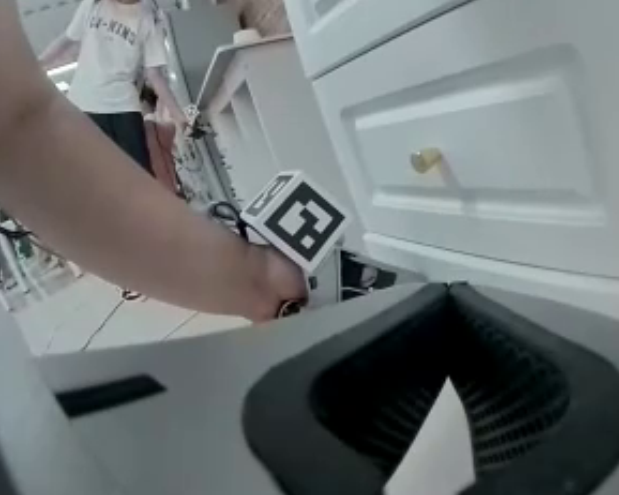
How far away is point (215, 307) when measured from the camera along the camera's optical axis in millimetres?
332

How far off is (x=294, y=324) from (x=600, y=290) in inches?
9.06

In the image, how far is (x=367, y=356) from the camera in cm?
7.8

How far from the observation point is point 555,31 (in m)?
0.114

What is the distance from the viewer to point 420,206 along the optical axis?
0.330 m

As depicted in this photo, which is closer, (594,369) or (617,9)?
(594,369)

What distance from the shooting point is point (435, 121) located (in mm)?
240

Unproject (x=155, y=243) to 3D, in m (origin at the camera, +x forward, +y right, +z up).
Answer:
(0.292, -0.129, -0.001)

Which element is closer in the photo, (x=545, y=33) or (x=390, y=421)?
(x=390, y=421)

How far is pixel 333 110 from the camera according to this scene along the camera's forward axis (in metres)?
0.380

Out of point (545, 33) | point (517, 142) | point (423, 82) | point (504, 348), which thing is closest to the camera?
point (504, 348)

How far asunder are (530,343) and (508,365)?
0.011 metres

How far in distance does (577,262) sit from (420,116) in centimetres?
17.9

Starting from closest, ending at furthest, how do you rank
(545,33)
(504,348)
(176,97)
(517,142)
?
1. (504,348)
2. (545,33)
3. (517,142)
4. (176,97)

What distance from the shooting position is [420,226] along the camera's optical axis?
343 mm

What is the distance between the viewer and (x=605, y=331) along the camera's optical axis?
57mm

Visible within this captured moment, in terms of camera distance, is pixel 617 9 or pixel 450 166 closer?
pixel 617 9

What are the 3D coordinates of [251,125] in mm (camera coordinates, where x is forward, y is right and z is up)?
(1175, -227, 421)

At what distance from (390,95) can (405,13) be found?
0.085 metres

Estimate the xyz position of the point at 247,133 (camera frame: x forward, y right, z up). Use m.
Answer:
(1.218, -0.247, 0.402)

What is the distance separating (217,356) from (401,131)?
0.270 meters

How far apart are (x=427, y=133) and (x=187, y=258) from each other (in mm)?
236

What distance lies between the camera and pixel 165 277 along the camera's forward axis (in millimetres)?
307
